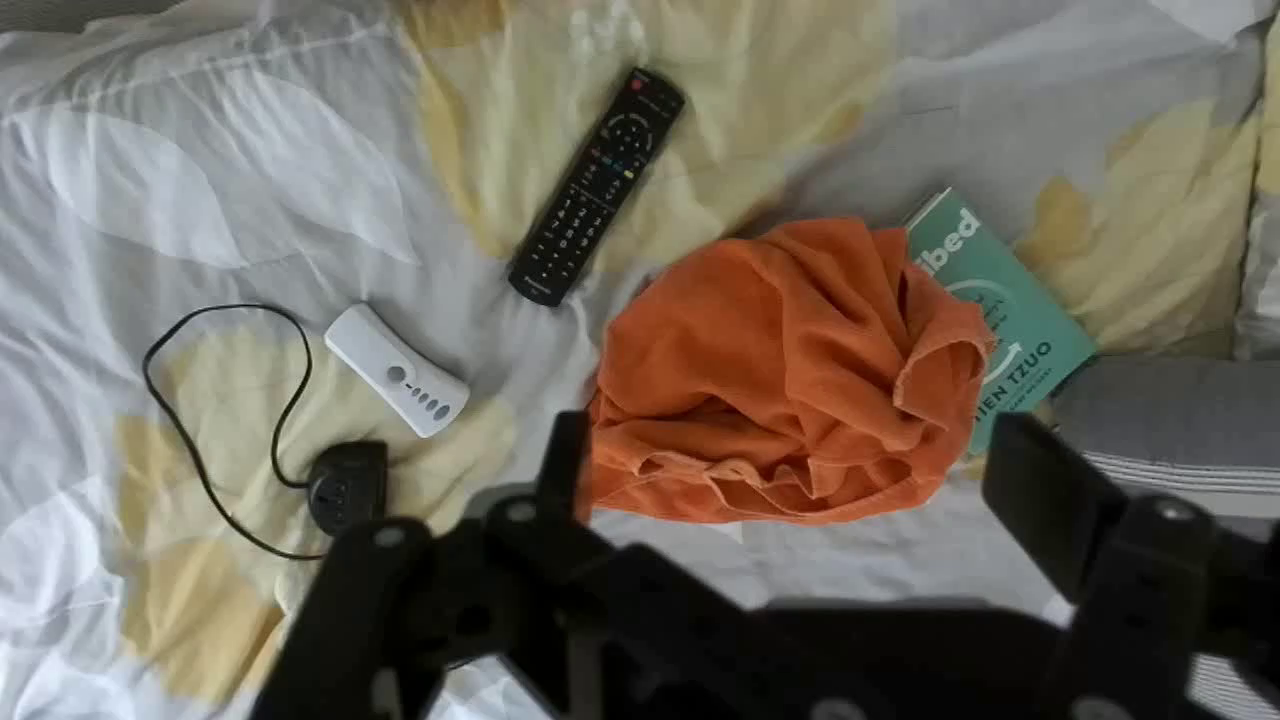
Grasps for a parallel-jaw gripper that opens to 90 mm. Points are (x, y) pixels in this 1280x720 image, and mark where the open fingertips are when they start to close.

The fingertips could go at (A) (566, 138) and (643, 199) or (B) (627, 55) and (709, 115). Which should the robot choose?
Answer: A

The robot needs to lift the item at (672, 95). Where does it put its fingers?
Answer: [[550, 163], [630, 214]]

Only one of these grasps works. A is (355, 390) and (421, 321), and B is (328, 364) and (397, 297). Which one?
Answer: A

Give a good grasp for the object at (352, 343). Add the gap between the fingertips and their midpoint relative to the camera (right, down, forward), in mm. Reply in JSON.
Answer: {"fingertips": [[383, 409], [431, 336]], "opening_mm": 85, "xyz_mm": [-214, 10, 659]}

